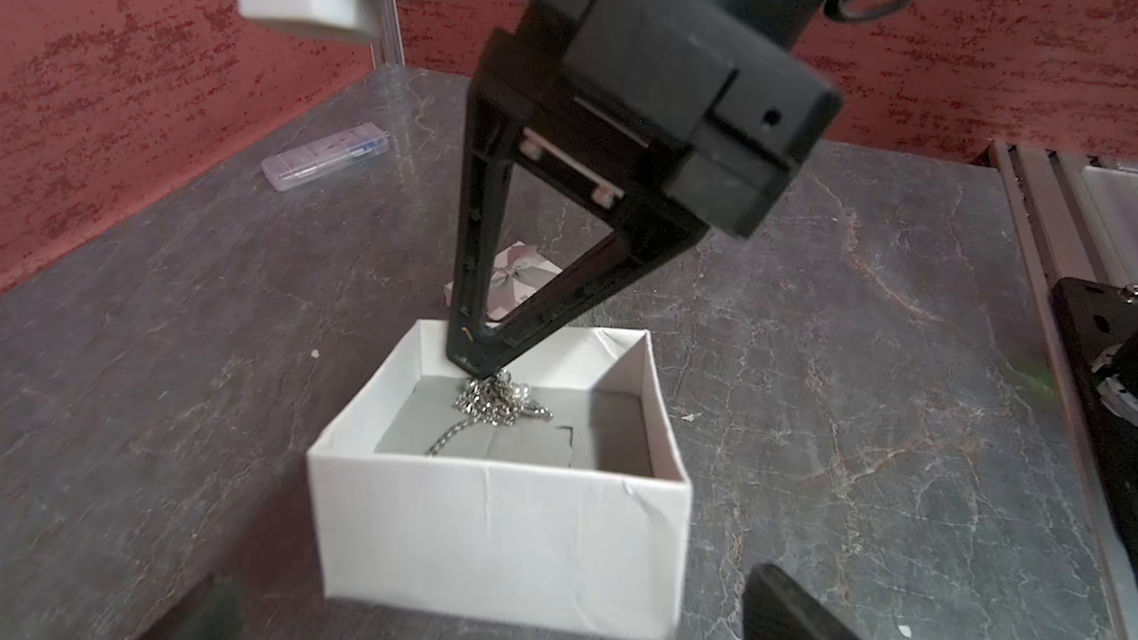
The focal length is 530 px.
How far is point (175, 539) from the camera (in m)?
0.278
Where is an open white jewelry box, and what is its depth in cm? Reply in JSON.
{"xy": [503, 546], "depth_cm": 11.0}
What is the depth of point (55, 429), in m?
0.332
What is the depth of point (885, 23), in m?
0.503
